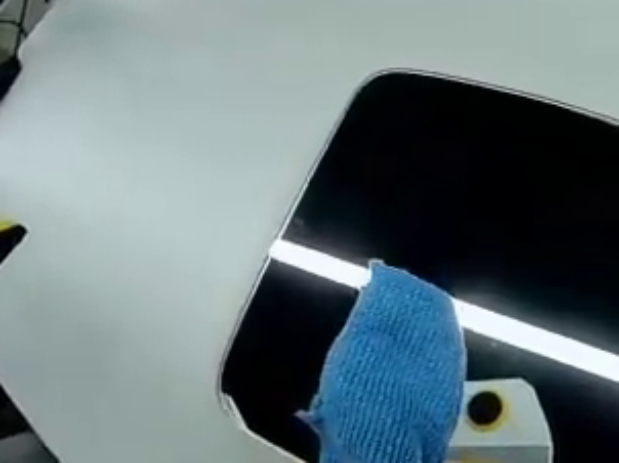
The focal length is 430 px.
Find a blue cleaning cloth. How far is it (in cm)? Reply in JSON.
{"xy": [384, 414], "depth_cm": 10.5}
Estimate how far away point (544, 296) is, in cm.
13.3
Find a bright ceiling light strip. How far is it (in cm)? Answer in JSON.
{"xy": [492, 324], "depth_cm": 13.5}
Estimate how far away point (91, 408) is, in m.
0.176
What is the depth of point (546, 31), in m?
0.169
